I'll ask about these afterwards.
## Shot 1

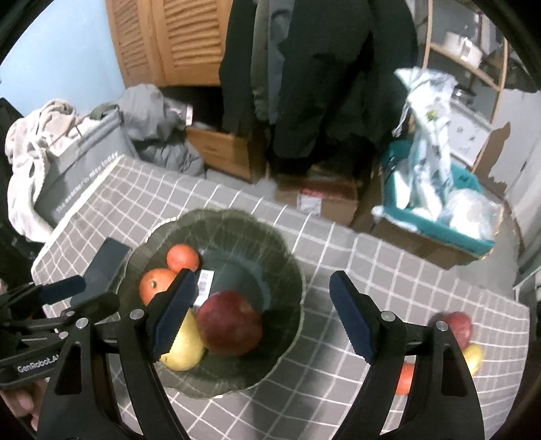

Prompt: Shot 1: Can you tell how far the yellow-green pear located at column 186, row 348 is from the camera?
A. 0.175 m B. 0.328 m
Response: A

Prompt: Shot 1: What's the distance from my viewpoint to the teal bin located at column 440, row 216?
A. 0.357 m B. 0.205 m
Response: A

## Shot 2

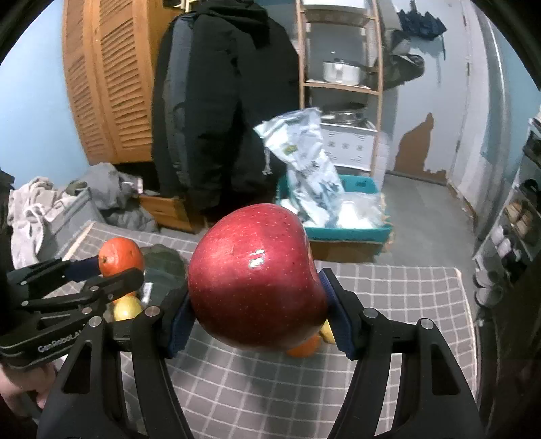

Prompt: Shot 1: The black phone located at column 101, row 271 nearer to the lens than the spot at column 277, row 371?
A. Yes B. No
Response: B

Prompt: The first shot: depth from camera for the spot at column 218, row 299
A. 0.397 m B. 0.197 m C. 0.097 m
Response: B

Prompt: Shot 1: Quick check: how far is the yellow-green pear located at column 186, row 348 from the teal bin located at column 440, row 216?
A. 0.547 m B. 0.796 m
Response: A

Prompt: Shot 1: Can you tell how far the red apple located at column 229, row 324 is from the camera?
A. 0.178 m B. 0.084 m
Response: A

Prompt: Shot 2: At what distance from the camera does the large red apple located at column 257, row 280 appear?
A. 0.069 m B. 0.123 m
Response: A

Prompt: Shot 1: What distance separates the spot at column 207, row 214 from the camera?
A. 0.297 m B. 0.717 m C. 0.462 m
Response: A

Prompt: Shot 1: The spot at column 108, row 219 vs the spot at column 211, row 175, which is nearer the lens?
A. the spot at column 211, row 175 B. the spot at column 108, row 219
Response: B

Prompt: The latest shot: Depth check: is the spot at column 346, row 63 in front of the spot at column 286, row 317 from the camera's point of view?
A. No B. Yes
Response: A

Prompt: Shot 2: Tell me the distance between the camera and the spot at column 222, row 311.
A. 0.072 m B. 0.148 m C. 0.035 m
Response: A

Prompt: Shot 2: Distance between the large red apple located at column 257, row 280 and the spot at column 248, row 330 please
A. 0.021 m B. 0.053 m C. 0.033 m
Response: A

